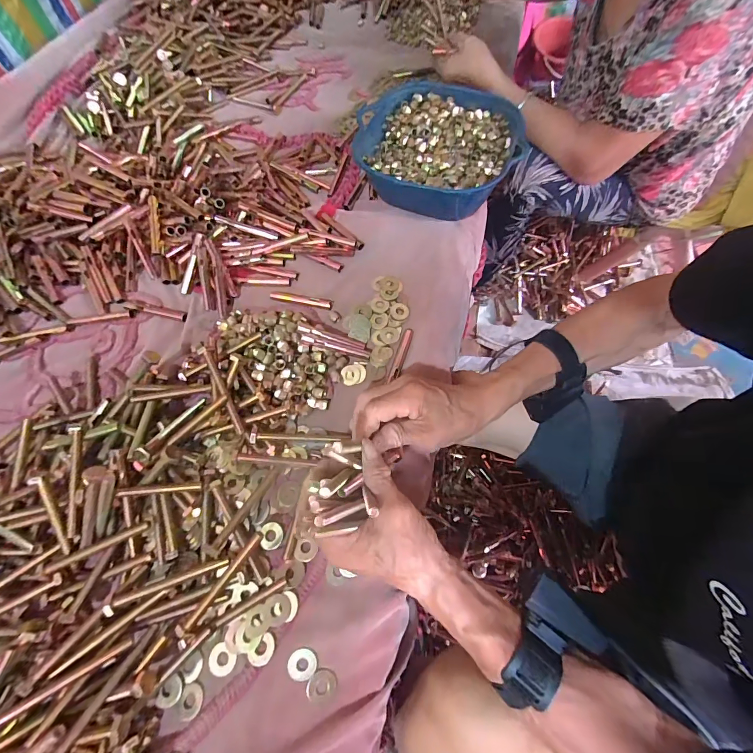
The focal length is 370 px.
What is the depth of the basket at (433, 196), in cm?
56.7
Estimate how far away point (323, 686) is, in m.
0.327
